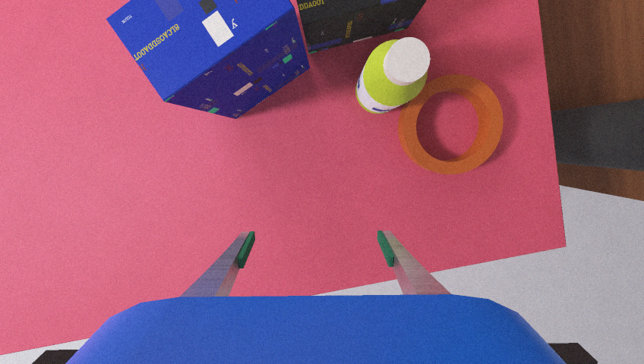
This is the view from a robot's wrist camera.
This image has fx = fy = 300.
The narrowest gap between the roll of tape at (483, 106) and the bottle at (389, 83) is 7 mm.
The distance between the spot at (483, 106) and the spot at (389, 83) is 144 mm.
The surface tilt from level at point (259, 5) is 0 deg.
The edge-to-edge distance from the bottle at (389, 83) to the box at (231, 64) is 54 mm.
